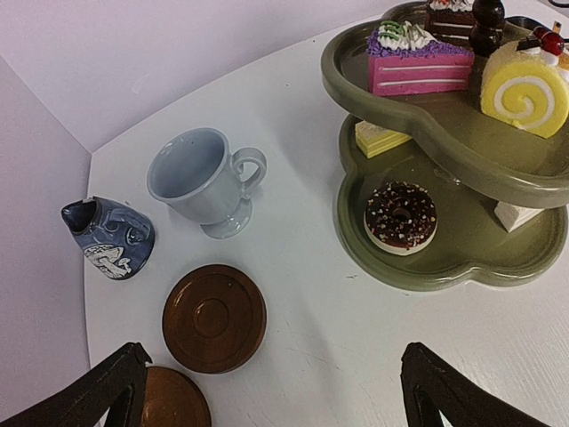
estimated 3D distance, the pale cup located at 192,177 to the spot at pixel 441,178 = 265 millimeters
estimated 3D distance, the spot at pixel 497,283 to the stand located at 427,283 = 70 millimeters
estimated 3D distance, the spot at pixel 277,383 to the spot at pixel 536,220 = 295 millimeters
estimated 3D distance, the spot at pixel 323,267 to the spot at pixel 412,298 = 89 millimeters
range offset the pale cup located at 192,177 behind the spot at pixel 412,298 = 81 millimeters
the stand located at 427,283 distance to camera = 231 millimeters
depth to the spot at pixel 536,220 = 226 millimeters
